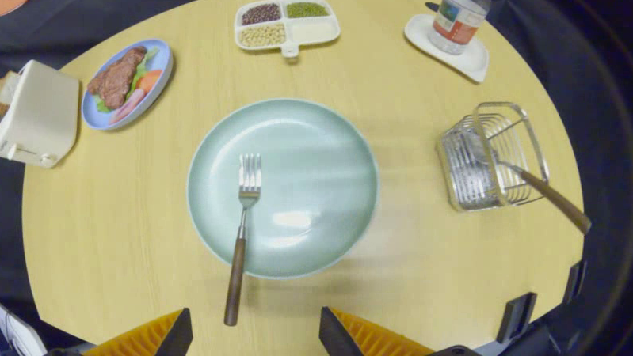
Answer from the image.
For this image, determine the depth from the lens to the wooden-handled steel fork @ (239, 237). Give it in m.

0.243 m

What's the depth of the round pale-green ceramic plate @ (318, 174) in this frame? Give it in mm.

274 mm

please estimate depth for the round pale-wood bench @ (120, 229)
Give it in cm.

27.0 cm

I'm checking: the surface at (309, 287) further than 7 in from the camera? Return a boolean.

True

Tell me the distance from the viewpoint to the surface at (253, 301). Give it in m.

0.245 m

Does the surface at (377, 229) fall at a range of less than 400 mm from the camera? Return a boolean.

True

